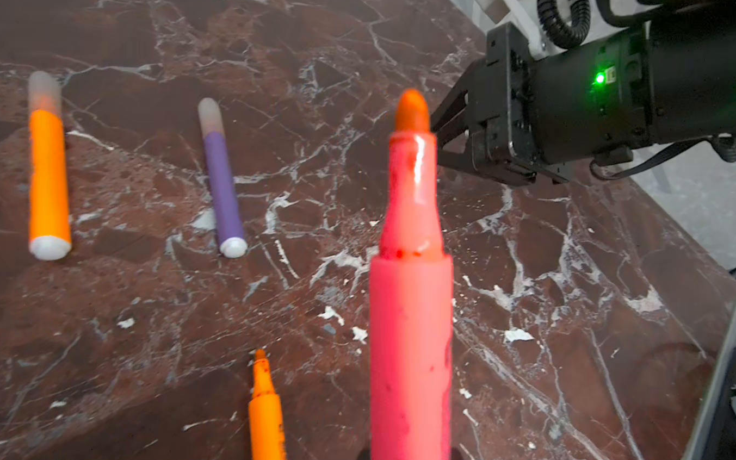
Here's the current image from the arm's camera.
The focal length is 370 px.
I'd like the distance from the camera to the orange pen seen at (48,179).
23.3 cm.

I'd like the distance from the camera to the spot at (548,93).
19.2 cm.

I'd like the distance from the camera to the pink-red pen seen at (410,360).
6.0 cm.

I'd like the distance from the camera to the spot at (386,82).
44.3 cm.

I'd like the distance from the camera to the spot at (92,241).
23.2 cm.

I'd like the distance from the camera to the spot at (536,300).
30.8 cm.

